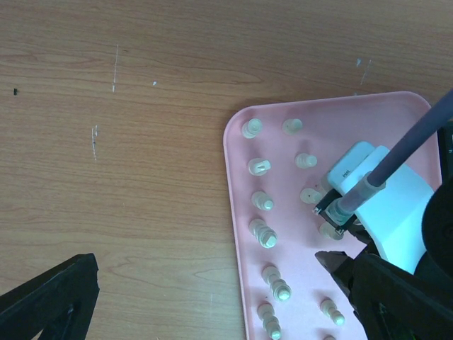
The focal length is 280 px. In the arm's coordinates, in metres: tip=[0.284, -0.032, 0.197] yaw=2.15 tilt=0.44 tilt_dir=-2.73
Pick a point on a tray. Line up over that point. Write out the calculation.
Tray: pixel (236, 177)
Going straight down, the gripper lands at: (210, 206)
Gap right in the image ≈ 0.026 m
Gap up in the image ≈ 0.029 m
Image right, in the arm's axes = (cos(yaw), sin(yaw)) = (cos(2.15), sin(2.15)) = (-0.547, 0.837)
Image up, in the arm's axes = (-sin(yaw), cos(yaw)) = (-0.837, -0.547)
Move = gap right × image right + gap up × image up = 0.026 × (-0.547, 0.837) + 0.029 × (-0.837, -0.547) = (-0.038, 0.006) m
New position = tip + move = (0.284, -0.032) + (-0.038, 0.006) = (0.246, -0.026) m
Length of the move = √((-0.038)² + 0.006²) = 0.038 m
Lined up before the move (within 0.02 m)? 0.038 ≥ 0.02, so no
